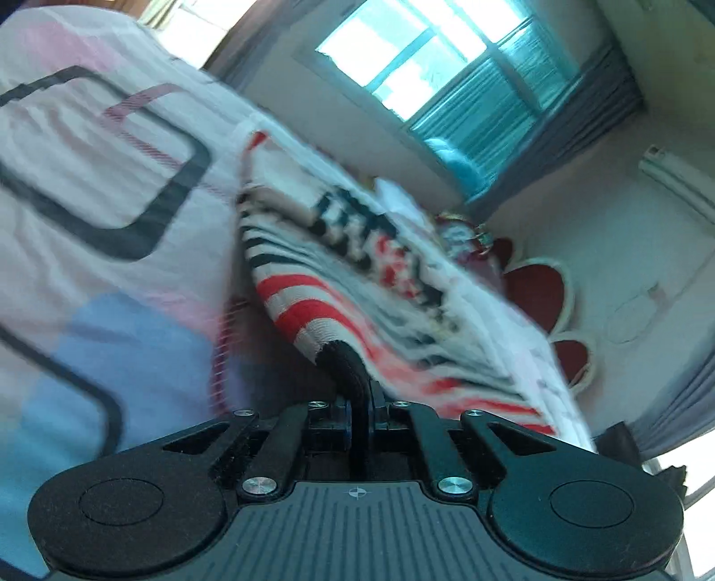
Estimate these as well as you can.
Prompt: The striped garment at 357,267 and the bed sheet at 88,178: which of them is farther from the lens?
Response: the striped garment

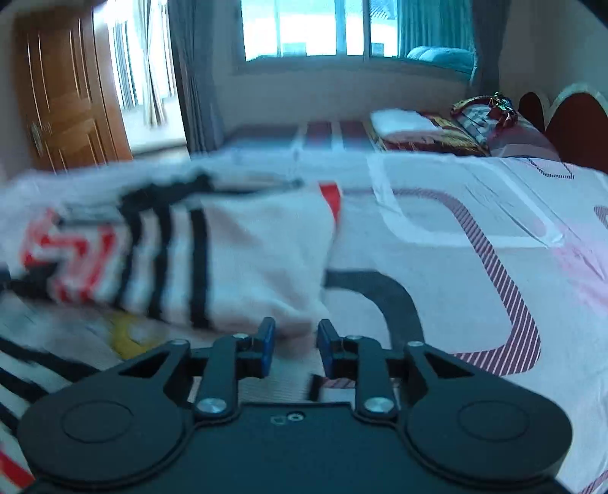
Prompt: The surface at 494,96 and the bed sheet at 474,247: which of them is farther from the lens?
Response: the surface at 494,96

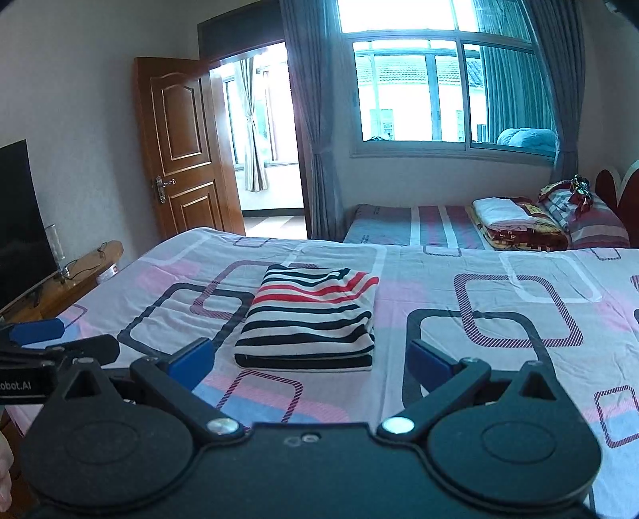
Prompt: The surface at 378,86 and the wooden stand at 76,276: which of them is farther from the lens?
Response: the surface at 378,86

